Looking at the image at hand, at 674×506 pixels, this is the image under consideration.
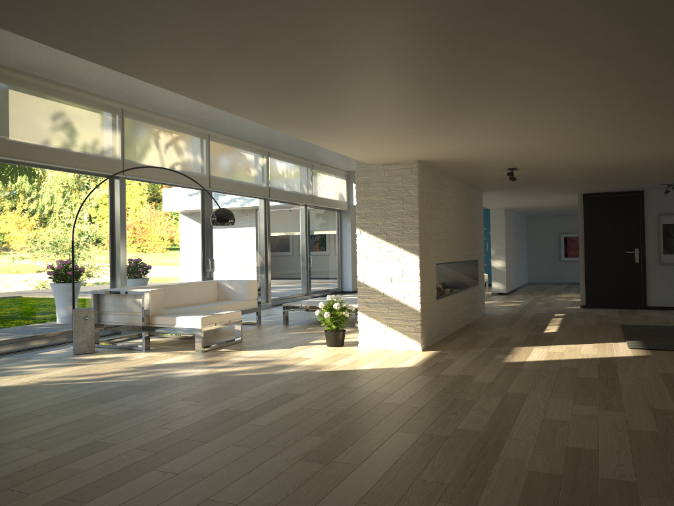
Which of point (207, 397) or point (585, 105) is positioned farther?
point (207, 397)

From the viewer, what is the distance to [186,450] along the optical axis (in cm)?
305

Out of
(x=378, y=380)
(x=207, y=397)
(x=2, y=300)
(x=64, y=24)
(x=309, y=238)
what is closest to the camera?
(x=64, y=24)

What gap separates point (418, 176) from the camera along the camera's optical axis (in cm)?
598

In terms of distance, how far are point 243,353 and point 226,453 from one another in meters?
3.06

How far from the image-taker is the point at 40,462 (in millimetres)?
2919

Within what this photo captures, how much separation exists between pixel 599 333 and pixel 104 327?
19.0 ft

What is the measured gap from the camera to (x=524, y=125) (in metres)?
4.39

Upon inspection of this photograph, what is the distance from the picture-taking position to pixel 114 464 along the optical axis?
288cm

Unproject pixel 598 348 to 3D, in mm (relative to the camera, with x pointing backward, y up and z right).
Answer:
(-5958, -1048, 2671)

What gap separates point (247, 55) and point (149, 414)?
7.79ft

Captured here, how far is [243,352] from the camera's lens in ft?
20.1

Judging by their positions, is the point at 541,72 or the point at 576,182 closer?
the point at 541,72

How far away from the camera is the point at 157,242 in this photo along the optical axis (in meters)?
8.36

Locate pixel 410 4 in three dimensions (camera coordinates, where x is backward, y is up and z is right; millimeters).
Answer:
(-2210, 910, 278)

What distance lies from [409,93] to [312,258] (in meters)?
9.99

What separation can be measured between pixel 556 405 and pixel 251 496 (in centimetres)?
224

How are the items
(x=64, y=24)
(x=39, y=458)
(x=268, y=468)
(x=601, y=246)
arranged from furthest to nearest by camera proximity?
(x=601, y=246)
(x=39, y=458)
(x=268, y=468)
(x=64, y=24)

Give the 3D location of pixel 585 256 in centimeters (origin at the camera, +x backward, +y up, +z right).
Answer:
(-991, -19, 422)

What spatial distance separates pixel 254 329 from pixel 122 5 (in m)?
6.18

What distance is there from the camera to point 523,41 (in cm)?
263

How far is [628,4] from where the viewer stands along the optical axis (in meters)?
2.24

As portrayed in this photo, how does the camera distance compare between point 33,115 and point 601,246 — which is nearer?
point 33,115
